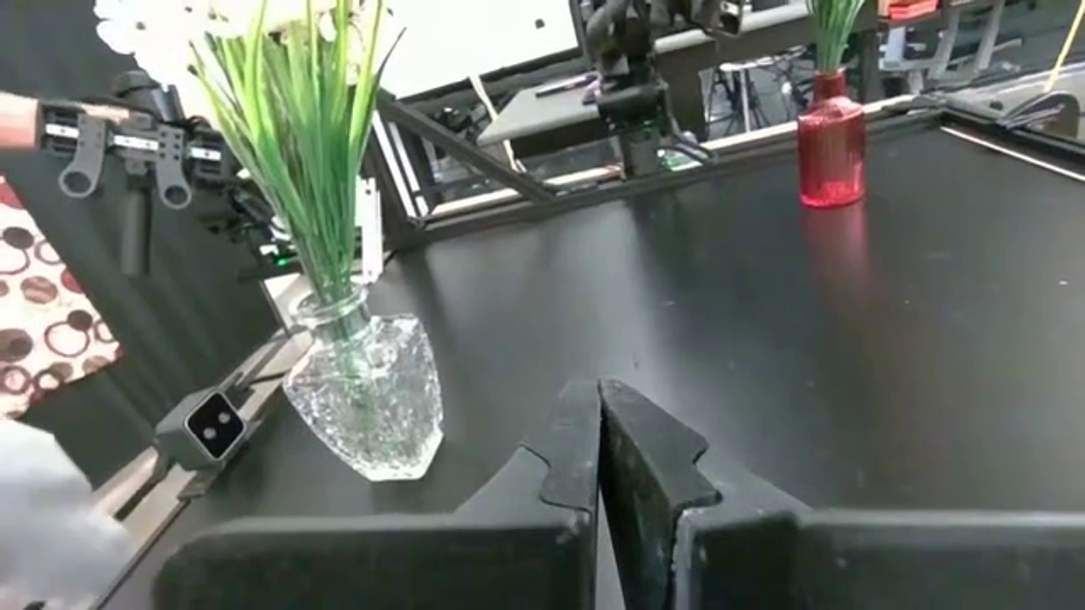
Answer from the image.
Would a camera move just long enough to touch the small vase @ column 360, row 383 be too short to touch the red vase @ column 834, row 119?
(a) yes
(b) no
a
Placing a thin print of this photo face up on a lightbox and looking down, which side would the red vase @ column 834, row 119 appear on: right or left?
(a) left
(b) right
b
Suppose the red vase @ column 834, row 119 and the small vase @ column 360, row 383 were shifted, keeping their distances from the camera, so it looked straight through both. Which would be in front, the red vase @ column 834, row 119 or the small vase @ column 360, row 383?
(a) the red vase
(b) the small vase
b
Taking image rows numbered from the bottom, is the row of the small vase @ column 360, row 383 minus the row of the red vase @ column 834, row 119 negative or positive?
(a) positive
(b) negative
b
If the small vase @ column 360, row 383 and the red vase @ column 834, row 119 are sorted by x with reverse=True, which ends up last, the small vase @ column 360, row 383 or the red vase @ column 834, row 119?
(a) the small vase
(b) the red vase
a
